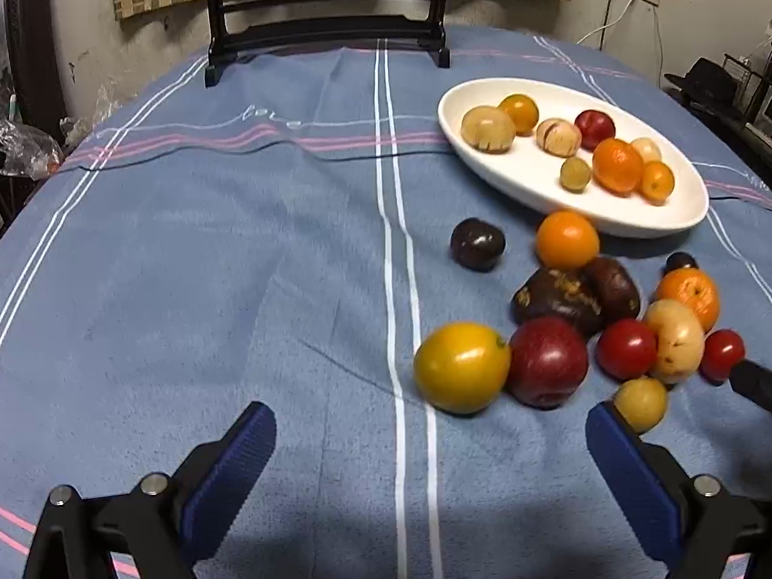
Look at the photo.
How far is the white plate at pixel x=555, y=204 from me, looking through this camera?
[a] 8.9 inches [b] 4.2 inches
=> [a]
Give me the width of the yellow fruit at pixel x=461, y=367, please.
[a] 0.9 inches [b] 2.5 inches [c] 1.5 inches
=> [c]
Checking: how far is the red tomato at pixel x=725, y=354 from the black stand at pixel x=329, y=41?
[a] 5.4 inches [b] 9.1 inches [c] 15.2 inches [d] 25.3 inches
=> [d]
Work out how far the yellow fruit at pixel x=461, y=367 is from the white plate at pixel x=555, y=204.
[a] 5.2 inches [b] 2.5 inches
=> [a]
